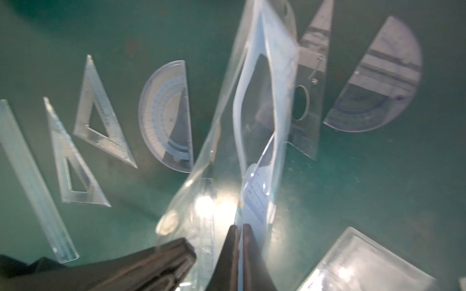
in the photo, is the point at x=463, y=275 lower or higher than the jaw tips The point at x=463, y=275 is lower in the photo.
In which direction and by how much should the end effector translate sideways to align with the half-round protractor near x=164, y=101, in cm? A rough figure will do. About 8 centimeters left.
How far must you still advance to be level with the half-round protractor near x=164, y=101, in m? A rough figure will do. Roughly 0.11 meters.
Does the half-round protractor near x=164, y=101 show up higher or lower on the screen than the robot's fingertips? In the photo, the half-round protractor near x=164, y=101 appears higher than the robot's fingertips.
